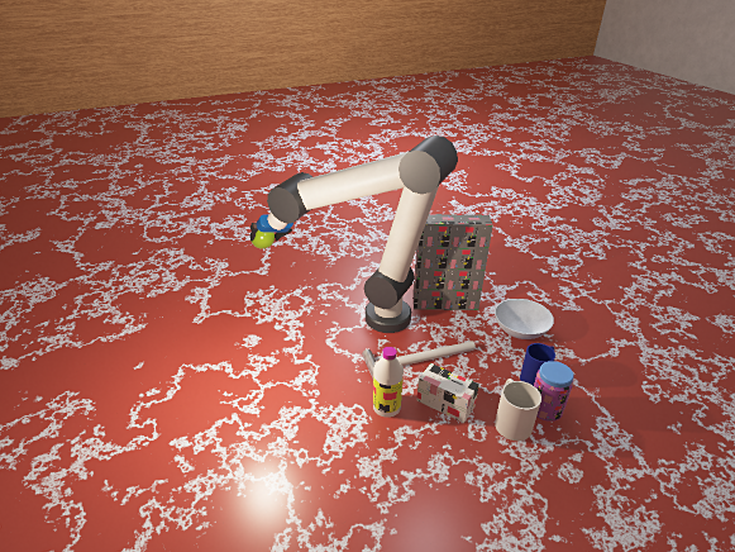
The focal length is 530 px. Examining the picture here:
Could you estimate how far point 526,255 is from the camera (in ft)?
5.97

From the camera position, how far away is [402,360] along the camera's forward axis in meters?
1.34

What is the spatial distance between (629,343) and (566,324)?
0.553ft

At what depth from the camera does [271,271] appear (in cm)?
171.5

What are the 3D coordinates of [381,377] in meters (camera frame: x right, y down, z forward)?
(0.030, 0.224, 1.153)

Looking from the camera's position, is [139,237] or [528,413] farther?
[139,237]

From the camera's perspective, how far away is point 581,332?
1480 millimetres

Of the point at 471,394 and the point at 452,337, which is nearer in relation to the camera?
the point at 471,394

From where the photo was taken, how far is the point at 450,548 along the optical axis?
962 millimetres

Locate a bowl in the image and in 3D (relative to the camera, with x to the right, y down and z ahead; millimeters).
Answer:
(523, 318), at (448, 122, 1517)

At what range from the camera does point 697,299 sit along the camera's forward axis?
1617 millimetres

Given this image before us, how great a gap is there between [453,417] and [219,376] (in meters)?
0.59

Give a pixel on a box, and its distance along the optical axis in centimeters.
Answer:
(447, 393), 118.9 centimeters

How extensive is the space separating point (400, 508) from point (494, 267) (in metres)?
0.94

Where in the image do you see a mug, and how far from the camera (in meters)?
(516,418), 1.128 meters

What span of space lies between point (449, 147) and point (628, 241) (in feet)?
3.42

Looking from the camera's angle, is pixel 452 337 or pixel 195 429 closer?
pixel 195 429

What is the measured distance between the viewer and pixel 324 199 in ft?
4.35

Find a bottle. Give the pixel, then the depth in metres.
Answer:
(387, 384), 1.157 metres

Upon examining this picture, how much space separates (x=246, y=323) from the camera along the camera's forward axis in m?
1.49

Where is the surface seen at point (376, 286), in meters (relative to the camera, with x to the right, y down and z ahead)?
(0.023, 0.029, 1.402)
